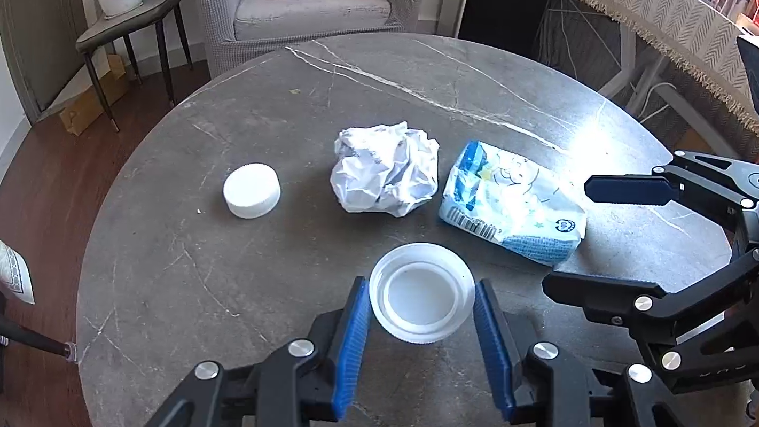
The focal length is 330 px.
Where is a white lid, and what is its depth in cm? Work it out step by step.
Pixel: (422, 299)
Edge pixels: (421, 242), (421, 344)
Size in the image = 344 − 242 = 102 px
Real size ≈ 4.1 cm
Depth = focal length × real size / size in the image = 330 × 4.1 / 102 = 13.3 cm
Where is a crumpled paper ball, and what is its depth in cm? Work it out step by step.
Pixel: (387, 171)
Edge pixels: (332, 167), (437, 170)
Size in the image = √((437 − 332)² + (170 − 167)²) = 105 px
Real size ≈ 5.0 cm
Depth = focal length × real size / size in the image = 330 × 5.0 / 105 = 15.7 cm
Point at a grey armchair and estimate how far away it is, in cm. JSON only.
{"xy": [312, 5], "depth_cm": 80.4}
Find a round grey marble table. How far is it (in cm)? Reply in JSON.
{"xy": [211, 278], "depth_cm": 12.7}
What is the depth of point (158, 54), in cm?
108.3
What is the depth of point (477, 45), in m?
0.34
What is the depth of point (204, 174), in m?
0.17
